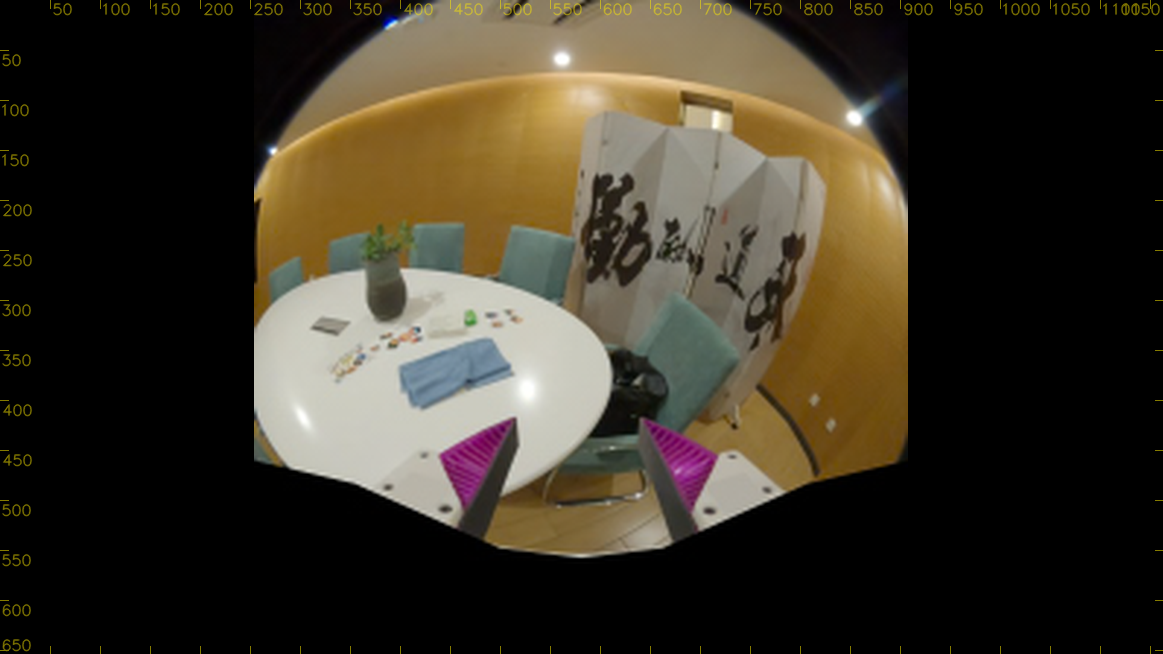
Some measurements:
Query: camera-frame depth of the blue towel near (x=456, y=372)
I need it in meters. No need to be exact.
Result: 0.7
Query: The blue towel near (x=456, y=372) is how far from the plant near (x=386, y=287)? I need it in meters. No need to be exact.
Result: 0.5
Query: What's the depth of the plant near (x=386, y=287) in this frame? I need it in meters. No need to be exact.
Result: 0.8
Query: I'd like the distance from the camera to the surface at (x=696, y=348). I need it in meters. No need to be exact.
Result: 0.9
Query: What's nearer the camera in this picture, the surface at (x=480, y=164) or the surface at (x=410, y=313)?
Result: surface at (x=410, y=313)
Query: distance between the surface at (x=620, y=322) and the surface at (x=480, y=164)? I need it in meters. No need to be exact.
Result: 2.4
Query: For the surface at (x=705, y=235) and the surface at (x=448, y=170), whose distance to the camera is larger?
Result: surface at (x=448, y=170)
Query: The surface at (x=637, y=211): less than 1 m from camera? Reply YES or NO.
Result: NO
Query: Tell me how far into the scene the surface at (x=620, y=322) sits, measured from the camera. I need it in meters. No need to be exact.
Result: 2.0
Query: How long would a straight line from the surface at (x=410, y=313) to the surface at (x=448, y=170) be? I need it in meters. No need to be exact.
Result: 2.4
